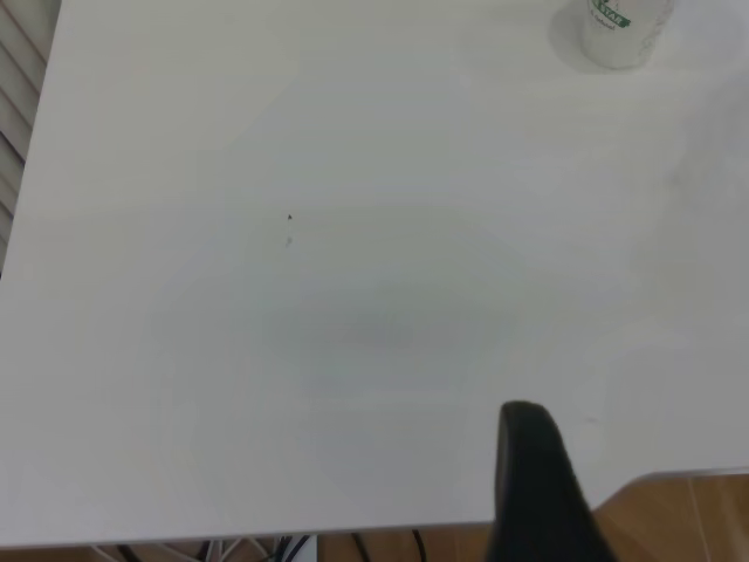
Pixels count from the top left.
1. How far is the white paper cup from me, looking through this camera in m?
About 0.567 metres.
